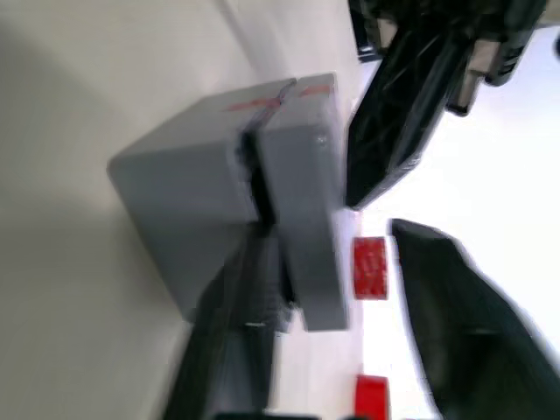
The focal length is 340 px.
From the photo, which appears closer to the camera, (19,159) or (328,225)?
(19,159)

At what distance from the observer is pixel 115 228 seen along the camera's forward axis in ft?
0.302

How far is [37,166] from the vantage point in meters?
0.076

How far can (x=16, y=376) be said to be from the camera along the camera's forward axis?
0.233ft

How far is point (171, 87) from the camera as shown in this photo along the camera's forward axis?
0.394 feet

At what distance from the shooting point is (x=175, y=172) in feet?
0.287

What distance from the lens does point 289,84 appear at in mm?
133

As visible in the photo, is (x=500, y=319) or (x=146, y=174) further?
(x=146, y=174)

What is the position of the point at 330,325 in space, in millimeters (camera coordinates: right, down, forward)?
(16, 39, 111)

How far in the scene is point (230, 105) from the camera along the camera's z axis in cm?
11.6

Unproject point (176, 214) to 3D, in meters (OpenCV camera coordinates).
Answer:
(-0.029, 0.003, 0.094)

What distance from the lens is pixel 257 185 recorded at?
0.094 meters

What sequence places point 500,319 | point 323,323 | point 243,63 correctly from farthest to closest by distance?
point 243,63, point 323,323, point 500,319

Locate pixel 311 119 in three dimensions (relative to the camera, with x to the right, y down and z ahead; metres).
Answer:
(0.007, -0.021, 0.083)

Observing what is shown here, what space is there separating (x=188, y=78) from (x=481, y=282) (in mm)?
118

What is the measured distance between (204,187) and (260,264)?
27mm

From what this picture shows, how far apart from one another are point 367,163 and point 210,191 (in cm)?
5.6

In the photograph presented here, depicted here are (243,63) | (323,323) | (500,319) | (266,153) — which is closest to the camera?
(500,319)

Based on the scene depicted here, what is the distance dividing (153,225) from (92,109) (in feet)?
0.112

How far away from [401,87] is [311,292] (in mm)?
74

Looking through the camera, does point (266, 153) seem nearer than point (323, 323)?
Yes

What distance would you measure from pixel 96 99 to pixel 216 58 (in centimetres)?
7.7

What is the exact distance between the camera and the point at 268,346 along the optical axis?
0.069 m
